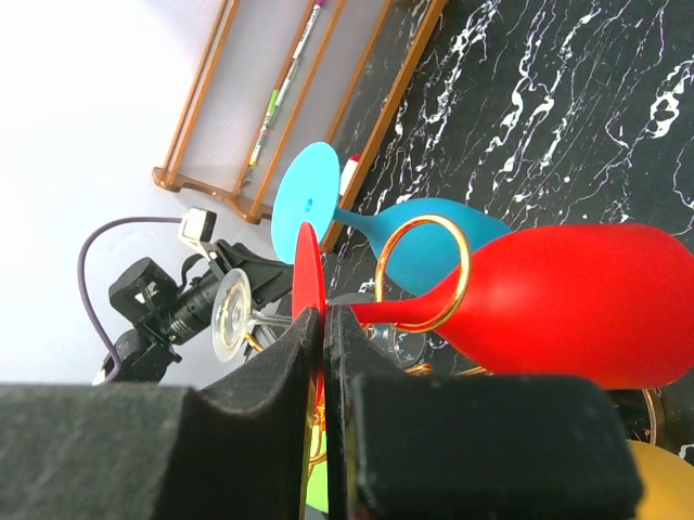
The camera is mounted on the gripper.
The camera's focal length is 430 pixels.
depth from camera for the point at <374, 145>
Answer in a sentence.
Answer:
Along the camera's viewing axis, the point at <374, 145> is 731 millimeters out.
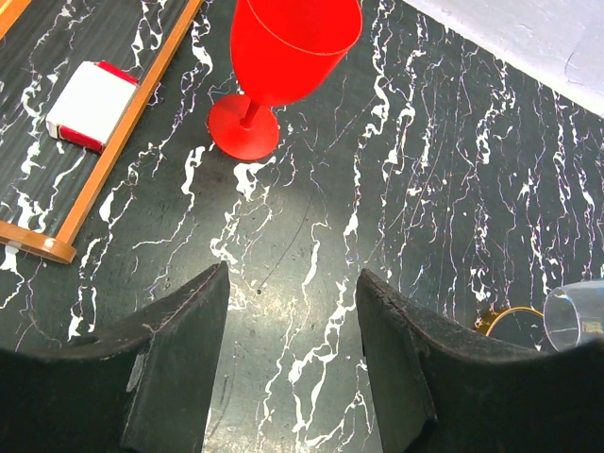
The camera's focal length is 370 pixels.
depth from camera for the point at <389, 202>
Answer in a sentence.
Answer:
Along the camera's viewing axis, the point at <389, 202> is 431 millimeters out.
